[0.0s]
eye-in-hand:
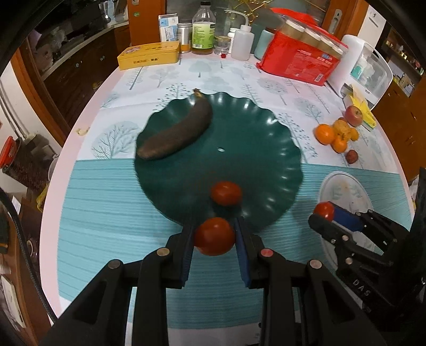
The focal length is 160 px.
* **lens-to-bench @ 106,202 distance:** 18.9 centimeters.
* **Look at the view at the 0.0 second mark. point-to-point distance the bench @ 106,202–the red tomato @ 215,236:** 16.8 centimeters.
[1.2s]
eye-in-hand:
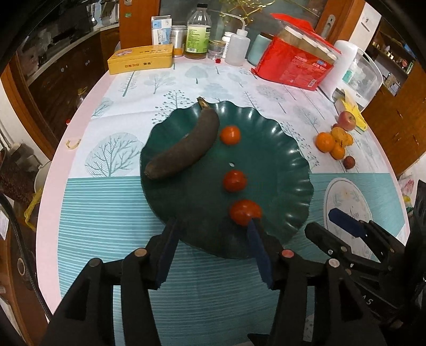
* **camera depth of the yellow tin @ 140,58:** 30.9 centimeters.
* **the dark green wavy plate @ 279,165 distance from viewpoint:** 24.1 centimeters.
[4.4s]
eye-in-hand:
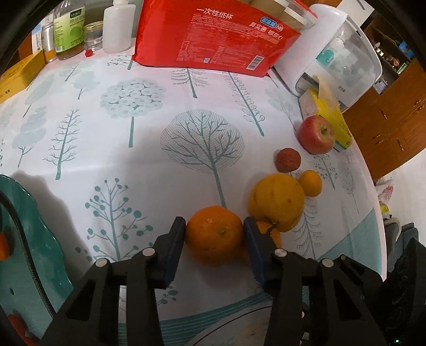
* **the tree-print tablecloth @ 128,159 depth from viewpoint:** 13.8 centimeters.
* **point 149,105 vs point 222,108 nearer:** Point 149,105.
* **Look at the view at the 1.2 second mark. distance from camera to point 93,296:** 4.1 centimeters.
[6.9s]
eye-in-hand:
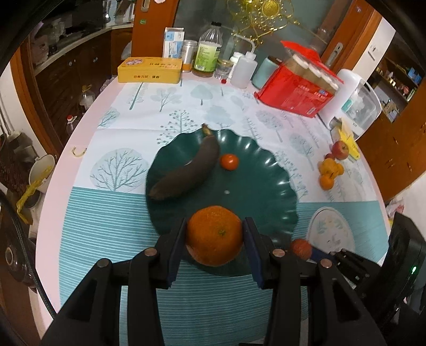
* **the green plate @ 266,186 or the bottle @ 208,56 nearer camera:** The green plate.
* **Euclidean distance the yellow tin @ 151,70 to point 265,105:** 35.4 centimeters.
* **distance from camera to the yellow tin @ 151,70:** 34.1 centimeters.
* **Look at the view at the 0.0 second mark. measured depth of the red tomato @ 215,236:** 10.5 centimeters.
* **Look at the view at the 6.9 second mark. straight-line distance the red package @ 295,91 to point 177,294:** 55.0 centimeters.
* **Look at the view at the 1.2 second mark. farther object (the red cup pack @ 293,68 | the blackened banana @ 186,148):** The red cup pack.
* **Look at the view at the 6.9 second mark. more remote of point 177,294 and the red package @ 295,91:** The red package @ 295,91.
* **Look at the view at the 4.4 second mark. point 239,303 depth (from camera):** 11.8 centimeters.
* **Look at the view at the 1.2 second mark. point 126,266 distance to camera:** 6.2 centimeters.
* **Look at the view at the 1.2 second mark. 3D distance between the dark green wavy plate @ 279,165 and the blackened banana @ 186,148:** 14.5 centimeters.
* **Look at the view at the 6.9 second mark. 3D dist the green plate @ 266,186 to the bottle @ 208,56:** 40.8 centimeters.
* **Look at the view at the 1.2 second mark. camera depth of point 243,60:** 41.7 centimeters.
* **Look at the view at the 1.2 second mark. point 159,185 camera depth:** 17.9 centimeters.
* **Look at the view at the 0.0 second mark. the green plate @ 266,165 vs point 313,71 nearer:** The green plate @ 266,165.
